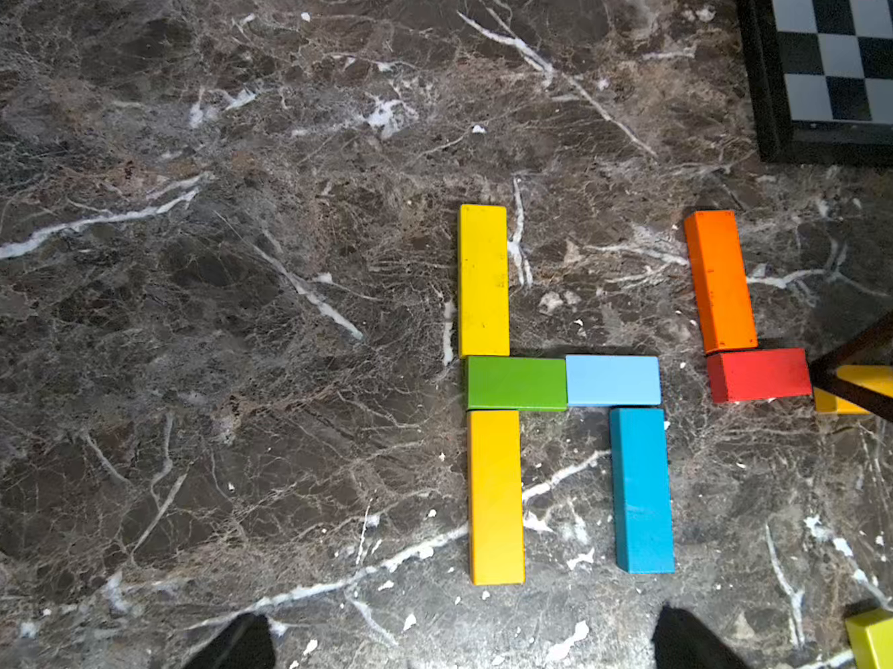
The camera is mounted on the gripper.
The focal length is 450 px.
Should the TCP slide left or right to align with the green block seen at column 509, row 382? Reply in plain English. Pretty sure it's right.
how far ahead along the gripper direction is the green block seen at column 509, row 382
A rough figure will do. Reply in plain English. 0.17 metres forward.
Sideways move to line up with the red bar seen at column 746, row 374, please. A rough figure will do. Reply in plain English. Estimate: 0.19 metres right.
The blue bar seen at column 638, row 446: still ahead of the fingertips after they advance 0.072 metres in the direction they face? Return a boolean. true
Side offset from my fingertips to the blue bar seen at column 638, row 446? A rough figure will do. Reply in plain English. Estimate: 0.11 metres right.
